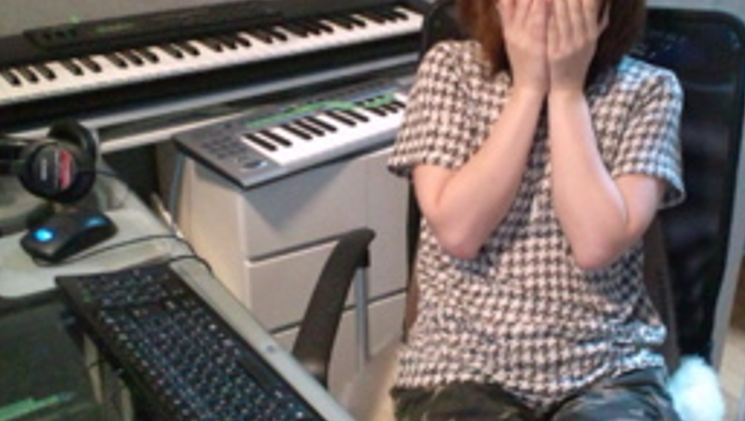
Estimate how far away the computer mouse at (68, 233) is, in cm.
127.4
